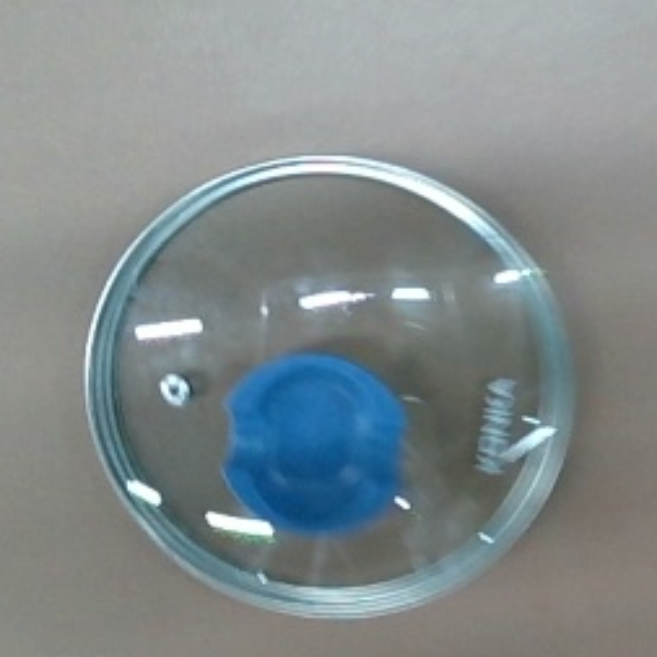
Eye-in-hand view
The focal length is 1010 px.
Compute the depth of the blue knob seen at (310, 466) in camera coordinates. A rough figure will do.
Somewhere near 0.33 m.
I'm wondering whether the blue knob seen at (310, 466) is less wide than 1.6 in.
nope
